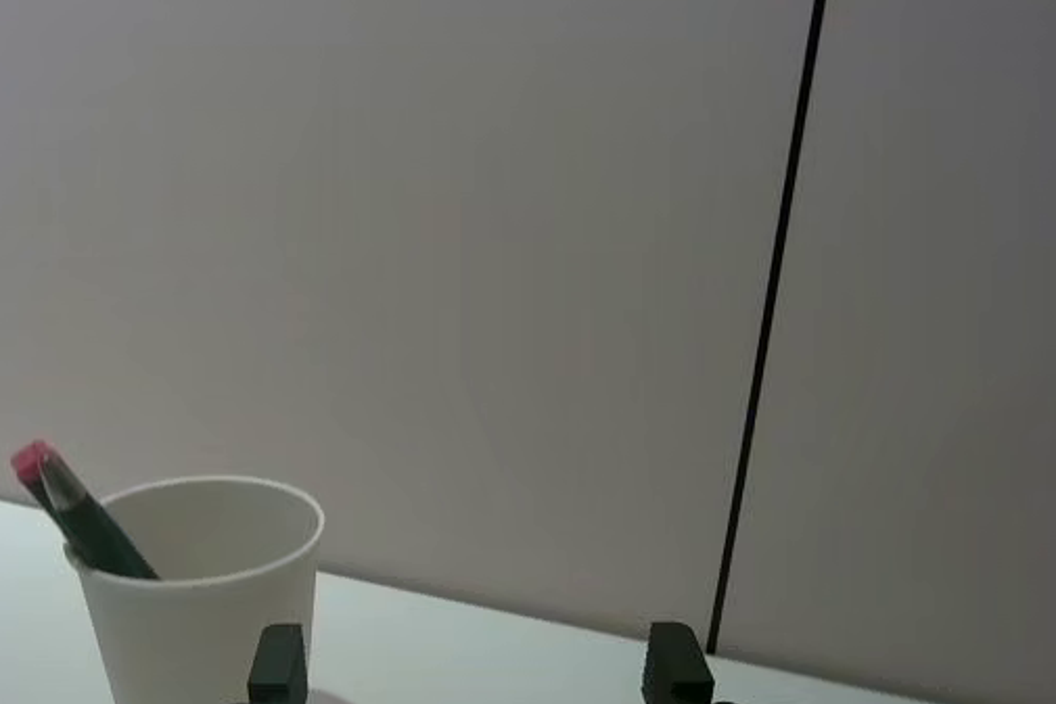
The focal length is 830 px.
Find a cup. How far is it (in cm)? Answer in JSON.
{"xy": [226, 540], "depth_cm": 33.7}
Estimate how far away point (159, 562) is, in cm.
32.5
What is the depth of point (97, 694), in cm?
38.7
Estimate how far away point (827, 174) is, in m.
0.332
